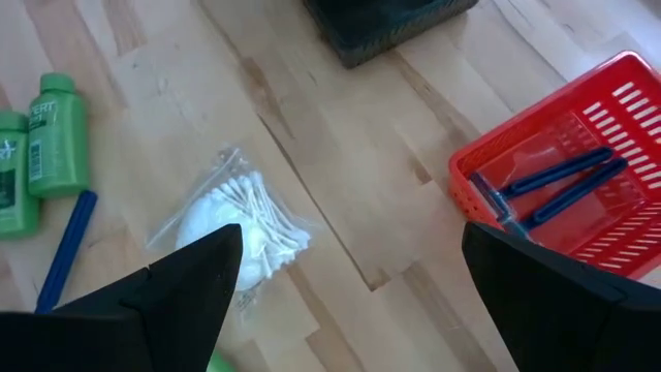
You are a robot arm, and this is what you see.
Operator: Does the blue razor at (67, 248) sit on the left-hand side of the gripper in this picture?
Robot: Yes.
Operator: How far in front of the end effector tip, along its axis, is the blue razor at (67, 248)? (Unit: meters) Number only.
Robot: 0.115
Operator: Am I supposed to move up or down in my camera frame to point at the blue razor at (67, 248)?
Robot: down
